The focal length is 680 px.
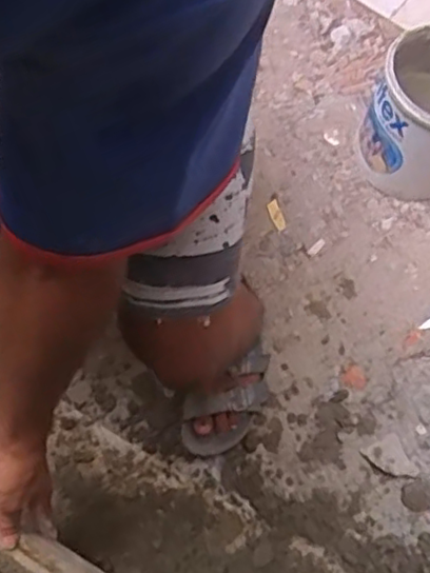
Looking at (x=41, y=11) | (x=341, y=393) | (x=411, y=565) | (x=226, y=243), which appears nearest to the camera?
(x=41, y=11)

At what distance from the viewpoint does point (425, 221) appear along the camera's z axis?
105.4 cm

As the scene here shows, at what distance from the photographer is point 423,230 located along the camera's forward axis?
3.440 ft

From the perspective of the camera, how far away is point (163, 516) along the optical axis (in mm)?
869

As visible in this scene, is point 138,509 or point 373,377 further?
point 373,377

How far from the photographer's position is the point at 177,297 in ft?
1.702

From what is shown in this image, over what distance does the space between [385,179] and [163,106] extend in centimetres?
80.3

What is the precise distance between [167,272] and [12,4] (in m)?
0.308

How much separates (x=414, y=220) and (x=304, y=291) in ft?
0.711

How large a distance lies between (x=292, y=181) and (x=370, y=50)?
0.286m

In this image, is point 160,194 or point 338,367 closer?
point 160,194

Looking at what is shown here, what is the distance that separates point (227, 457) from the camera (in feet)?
3.069

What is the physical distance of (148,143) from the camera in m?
0.325

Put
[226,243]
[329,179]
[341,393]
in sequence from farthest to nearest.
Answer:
[329,179] → [341,393] → [226,243]

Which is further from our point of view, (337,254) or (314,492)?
(337,254)

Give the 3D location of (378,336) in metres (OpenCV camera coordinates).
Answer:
(0.239, 0.073, 0.978)

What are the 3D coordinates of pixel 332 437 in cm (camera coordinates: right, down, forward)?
(16.5, 21.2, 93.6)

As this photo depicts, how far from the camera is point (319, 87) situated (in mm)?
1145

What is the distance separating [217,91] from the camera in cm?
29.6

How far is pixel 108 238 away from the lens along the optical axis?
1.258ft

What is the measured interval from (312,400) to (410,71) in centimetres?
54.1

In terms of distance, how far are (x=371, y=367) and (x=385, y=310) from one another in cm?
8.7

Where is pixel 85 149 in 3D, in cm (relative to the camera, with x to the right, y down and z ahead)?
(-6.1, -6.5, 33.4)
